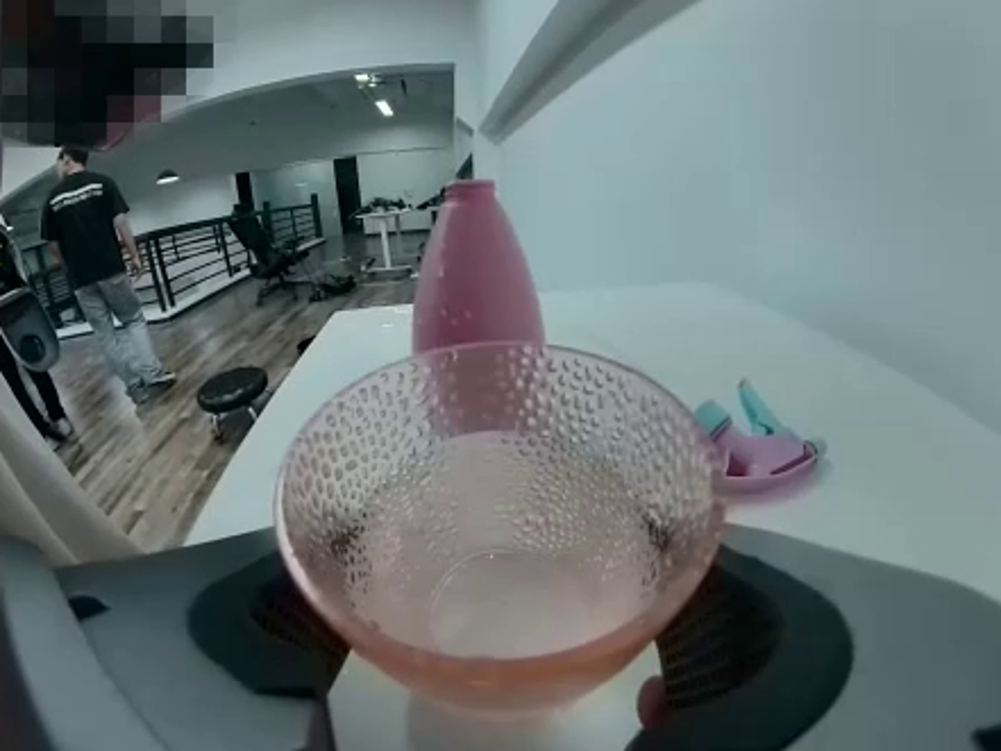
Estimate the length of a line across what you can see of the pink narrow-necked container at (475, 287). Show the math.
True span ≈ 5.6 cm
Opposite edges: (421, 268), (525, 260)
Span in pixels = √((525 − 421)² + (268 − 260)²) = 104 px
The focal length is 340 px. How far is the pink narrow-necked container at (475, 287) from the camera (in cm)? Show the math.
Distance from the camera = focal length × true span ÷ span in pixels = 340 × 5.6 ÷ 104 = 18.3 cm
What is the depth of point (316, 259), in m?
4.372
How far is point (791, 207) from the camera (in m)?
0.411
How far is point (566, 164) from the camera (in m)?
1.352
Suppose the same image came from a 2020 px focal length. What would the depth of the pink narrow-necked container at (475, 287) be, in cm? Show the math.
Distance from the camera = focal length × true span ÷ span in pixels = 2020 × 5.6 ÷ 104 = 108.8 cm
